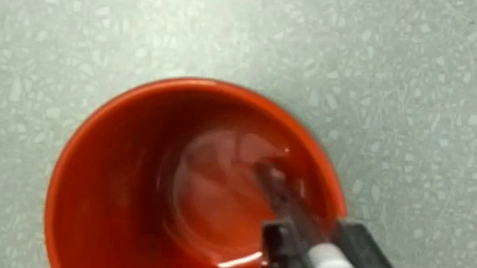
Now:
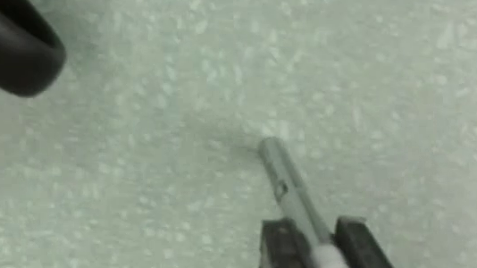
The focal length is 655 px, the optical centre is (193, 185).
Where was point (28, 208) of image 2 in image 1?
out of view
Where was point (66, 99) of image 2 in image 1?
out of view
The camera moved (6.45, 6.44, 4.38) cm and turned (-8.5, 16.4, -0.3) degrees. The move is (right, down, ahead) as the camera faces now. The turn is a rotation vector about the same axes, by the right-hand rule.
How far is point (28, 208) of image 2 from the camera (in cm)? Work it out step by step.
Match in image 1: out of view, so can't triangulate
Estimated depth ≈ 25.5 cm
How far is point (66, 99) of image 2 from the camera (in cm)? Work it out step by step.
Match in image 1: out of view, so can't triangulate
Estimated depth ≈ 24.2 cm
